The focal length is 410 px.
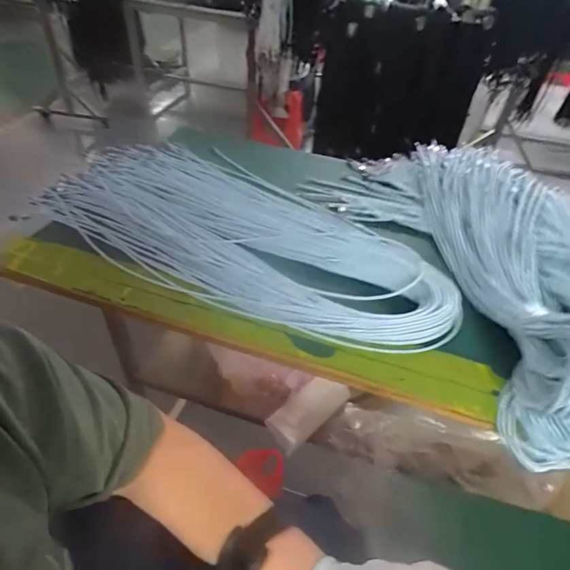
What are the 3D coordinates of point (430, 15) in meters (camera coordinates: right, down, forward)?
(0.606, -1.117, 1.685)

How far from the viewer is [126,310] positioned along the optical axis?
57.0 cm

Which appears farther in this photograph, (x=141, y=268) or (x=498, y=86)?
(x=498, y=86)

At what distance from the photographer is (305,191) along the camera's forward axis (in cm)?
81.3

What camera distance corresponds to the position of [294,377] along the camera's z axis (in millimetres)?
864

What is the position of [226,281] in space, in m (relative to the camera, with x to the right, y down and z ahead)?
(-0.086, -0.005, 0.592)

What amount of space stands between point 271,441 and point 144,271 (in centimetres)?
58.7

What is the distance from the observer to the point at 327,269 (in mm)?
646

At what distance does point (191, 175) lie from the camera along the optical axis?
814 millimetres

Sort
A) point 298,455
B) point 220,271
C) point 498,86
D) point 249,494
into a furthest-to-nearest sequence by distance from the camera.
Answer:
1. point 498,86
2. point 298,455
3. point 220,271
4. point 249,494

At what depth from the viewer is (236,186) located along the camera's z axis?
2.605ft

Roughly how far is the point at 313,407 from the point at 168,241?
43.5 centimetres

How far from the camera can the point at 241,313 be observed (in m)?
0.565

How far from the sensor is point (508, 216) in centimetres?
69.1

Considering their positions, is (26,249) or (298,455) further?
(298,455)

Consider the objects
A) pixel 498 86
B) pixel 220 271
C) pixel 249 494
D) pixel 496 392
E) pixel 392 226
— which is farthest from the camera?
pixel 498 86

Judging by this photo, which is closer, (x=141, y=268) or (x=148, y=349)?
(x=141, y=268)

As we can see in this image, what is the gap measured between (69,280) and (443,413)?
54.1 centimetres

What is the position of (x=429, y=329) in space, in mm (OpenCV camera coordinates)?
(192, 59, 539)

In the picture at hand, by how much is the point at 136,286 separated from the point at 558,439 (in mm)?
565

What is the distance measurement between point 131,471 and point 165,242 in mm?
364

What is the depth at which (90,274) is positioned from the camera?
60.3 cm

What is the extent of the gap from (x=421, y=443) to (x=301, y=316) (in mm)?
433
